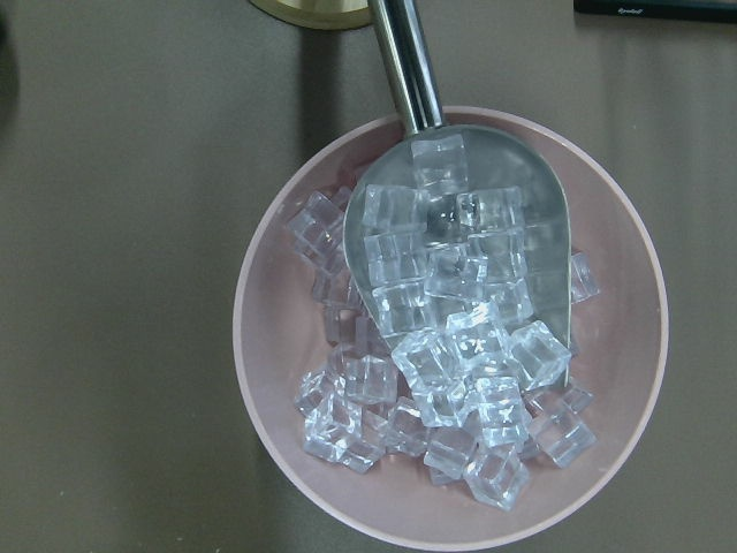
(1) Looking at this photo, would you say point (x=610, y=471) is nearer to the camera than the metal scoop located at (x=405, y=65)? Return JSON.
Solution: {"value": false}
